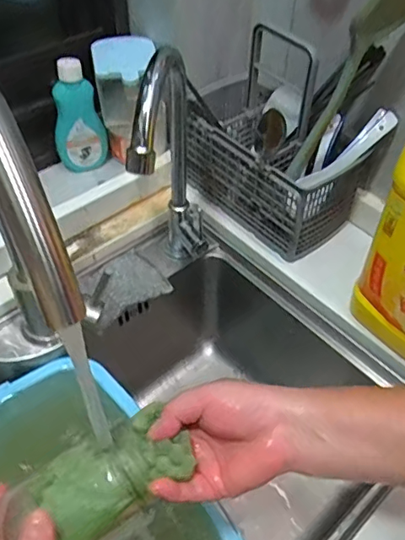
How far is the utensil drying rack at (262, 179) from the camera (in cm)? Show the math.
Edges: (304, 43), (264, 243)
Physical size ≈ 25.2 cm
Size in the image = sqrt((304 - 264)^2 + (243 - 43)^2) = 204 px
Focal length ≈ 530 px
Distance = focal length * physical size / size in the image = 530 * 25.2 / 204 = 65.5 cm
